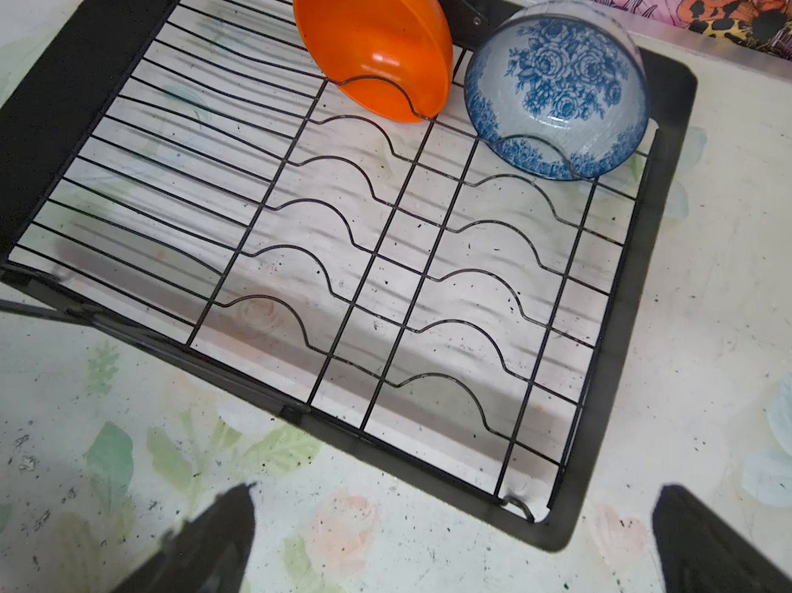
<question>Do you have the black dish rack in sight?</question>
<answer>Yep</answer>
<question>Point to the blue floral bowl, then give the depth in metres. (Use "null" if it's out of view.)</question>
<answer>556,92, 0.299 metres</answer>
